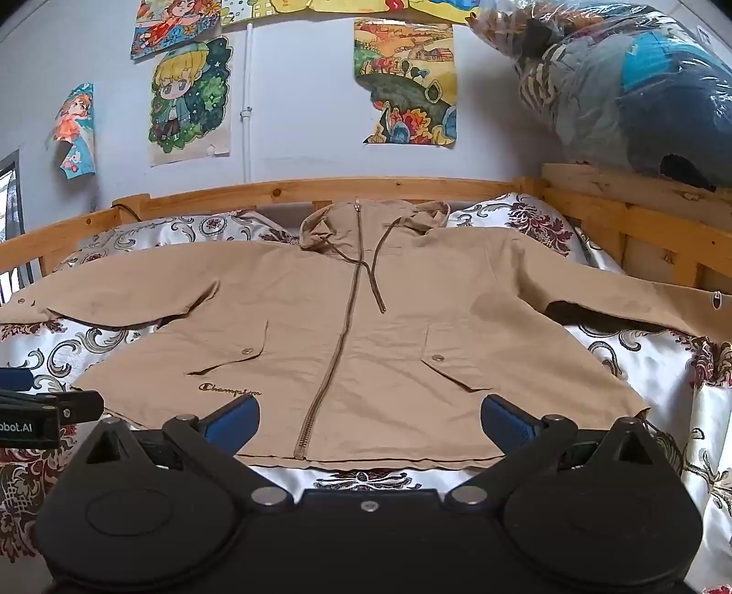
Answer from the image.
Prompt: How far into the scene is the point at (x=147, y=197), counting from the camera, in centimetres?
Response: 75.3 centimetres

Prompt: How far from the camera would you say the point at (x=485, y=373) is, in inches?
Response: 14.2 inches

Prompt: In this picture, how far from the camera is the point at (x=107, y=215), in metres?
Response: 0.659 metres

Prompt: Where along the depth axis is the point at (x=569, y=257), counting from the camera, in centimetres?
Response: 55.7 centimetres

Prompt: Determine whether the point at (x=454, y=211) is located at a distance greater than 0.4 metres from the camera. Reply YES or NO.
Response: YES

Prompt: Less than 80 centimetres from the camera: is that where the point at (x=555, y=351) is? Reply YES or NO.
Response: YES

